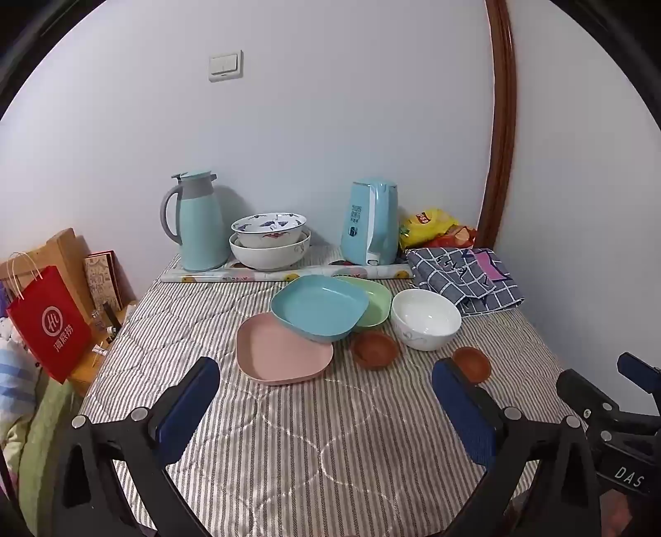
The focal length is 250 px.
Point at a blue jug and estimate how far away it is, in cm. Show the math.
Location: (370, 234)
Edges: (344, 222), (398, 222)
Size in pixels = 398 − 344 = 54 px
Physical size ≈ 12.8 cm
Depth = focal length × physical size ÷ size in pixels = 250 × 12.8 ÷ 54 = 59.3 cm
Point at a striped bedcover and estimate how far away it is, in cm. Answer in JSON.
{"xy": [352, 450], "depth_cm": 25.9}
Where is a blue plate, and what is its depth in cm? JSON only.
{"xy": [322, 308], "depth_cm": 42.5}
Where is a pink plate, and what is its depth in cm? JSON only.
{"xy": [272, 355], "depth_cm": 37.9}
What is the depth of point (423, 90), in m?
0.504
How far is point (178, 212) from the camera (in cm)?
50.5
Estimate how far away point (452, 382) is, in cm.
8.8
